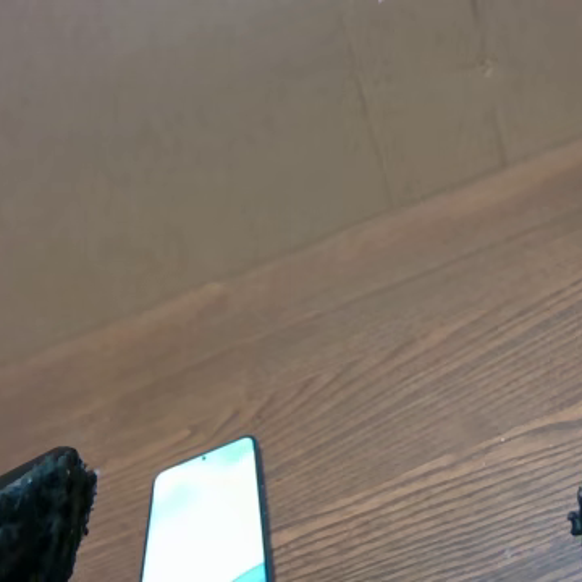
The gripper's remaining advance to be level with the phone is thirteen centimetres.
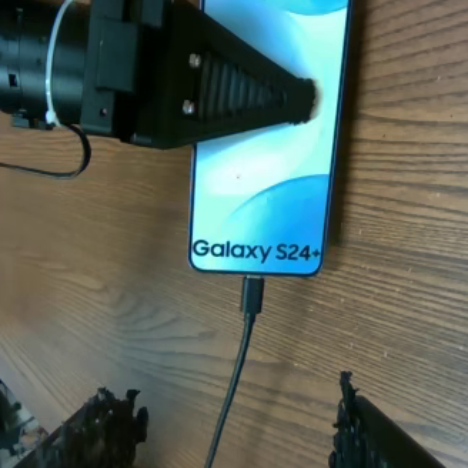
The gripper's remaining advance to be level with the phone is seventeen centimetres.
